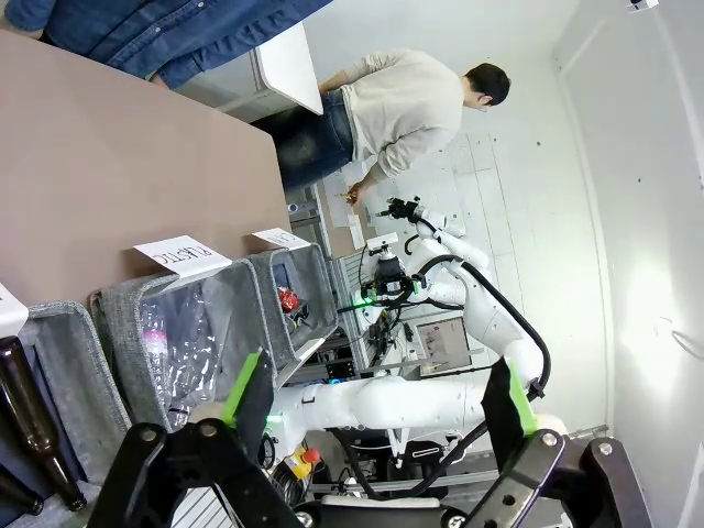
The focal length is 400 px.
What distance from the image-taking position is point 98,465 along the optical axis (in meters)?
0.36

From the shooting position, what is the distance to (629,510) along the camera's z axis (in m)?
0.06

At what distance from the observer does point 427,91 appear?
145.5 cm

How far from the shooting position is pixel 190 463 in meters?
0.09

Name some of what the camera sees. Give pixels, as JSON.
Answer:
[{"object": "red can", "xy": [288, 298]}]

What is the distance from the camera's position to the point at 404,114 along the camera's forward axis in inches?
58.39

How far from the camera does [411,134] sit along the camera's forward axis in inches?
60.28
